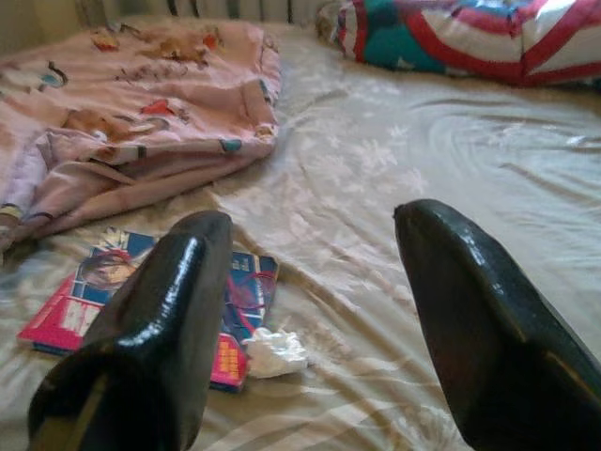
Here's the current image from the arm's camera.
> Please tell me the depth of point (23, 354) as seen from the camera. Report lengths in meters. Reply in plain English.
0.324 metres from the camera.
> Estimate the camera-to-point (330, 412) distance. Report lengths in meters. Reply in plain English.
The depth is 0.307 metres.
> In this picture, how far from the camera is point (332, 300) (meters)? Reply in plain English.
Somewhere near 0.391 metres.
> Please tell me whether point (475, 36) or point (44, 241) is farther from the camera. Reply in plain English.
The farther one is point (475, 36).
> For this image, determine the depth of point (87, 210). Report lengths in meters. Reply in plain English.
Depth: 0.453 metres.
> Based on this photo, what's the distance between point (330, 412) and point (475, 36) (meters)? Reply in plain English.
Roughly 0.917 metres in a straight line.
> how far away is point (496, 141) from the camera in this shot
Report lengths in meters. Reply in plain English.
Its depth is about 0.708 metres.
